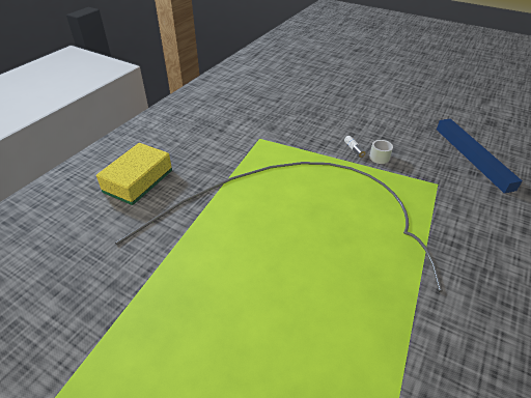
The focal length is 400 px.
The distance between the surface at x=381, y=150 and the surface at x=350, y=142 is 6.3 cm.
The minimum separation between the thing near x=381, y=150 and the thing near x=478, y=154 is 12.9 cm.
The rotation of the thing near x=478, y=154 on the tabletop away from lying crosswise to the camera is 75 deg.
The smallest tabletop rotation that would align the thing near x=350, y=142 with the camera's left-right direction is 69 deg.
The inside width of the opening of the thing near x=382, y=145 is 2.9 cm.
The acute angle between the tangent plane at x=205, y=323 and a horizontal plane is 0 deg.
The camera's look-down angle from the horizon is 43 deg.
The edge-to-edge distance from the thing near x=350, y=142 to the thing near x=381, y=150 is 0.8 cm.
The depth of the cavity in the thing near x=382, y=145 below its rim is 2.3 cm.
